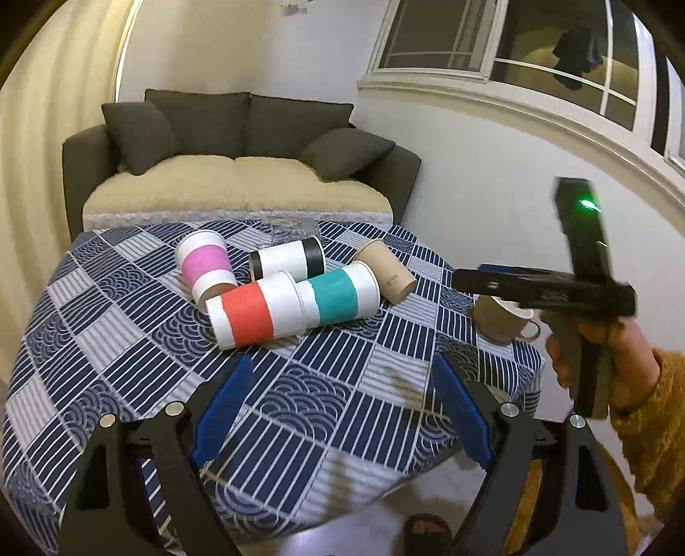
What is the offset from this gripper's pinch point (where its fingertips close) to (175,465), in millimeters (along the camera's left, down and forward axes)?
(44, 13, -83)

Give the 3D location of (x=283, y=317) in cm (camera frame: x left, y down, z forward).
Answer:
(6.0, 3.1, 25.2)

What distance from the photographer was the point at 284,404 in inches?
8.87

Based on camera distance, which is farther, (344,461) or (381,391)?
(381,391)

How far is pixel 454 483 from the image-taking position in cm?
53.6

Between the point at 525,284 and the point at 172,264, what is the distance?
17.02 inches

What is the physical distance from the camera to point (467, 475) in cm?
55.8

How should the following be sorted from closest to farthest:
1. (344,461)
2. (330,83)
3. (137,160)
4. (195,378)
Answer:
(344,461)
(195,378)
(137,160)
(330,83)

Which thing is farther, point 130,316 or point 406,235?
point 406,235

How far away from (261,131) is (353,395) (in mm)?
1268

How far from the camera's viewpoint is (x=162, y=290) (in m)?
0.291

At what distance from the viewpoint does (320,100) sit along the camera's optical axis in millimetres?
1237

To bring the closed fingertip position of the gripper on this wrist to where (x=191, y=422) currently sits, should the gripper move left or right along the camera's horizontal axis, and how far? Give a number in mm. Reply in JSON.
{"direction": "left", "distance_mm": 49}

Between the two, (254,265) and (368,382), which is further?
(254,265)

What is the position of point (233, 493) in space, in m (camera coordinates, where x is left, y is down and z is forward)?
(0.084, 0.158, 0.142)

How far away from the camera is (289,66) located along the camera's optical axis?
1.029 m

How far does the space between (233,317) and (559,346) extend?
30.3cm

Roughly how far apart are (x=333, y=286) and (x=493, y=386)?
253 millimetres

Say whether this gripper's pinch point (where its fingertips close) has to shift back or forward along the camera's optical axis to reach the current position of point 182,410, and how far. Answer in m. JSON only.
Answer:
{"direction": "back", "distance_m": 0.063}

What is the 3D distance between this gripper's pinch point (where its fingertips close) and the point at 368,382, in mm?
158

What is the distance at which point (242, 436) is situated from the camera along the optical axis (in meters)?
0.186

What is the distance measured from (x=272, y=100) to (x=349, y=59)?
1.832 feet

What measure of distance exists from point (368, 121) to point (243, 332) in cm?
139.7

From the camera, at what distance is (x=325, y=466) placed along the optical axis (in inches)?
7.23

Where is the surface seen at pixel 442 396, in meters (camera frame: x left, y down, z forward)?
(-0.042, 0.047, 0.100)

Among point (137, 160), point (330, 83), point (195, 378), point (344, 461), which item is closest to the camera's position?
point (344, 461)

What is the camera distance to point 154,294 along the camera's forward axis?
27.9 cm
